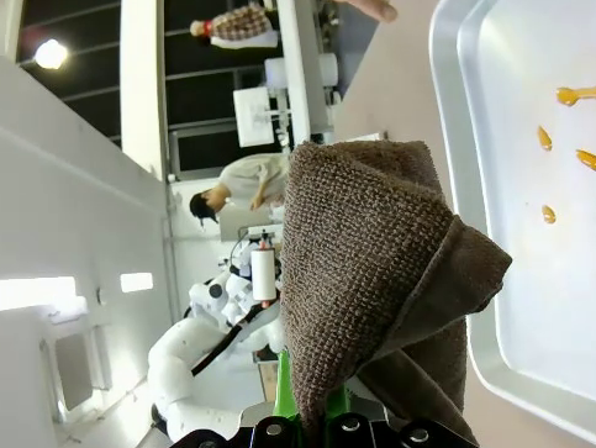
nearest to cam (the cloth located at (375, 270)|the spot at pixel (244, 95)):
cloth located at (375, 270)
